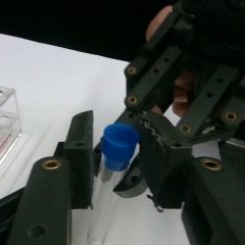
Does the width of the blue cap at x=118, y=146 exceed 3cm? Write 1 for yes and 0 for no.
0
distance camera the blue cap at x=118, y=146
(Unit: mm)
100mm
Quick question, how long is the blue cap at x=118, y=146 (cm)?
2.4cm
